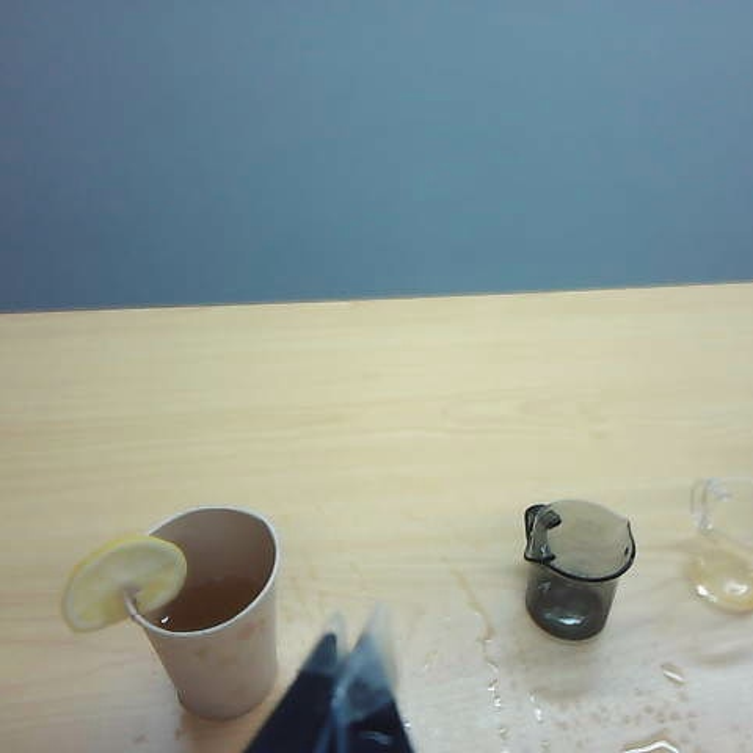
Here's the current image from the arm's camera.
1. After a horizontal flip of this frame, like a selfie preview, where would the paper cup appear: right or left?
Right.
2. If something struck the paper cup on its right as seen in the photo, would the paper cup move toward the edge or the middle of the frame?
The edge.
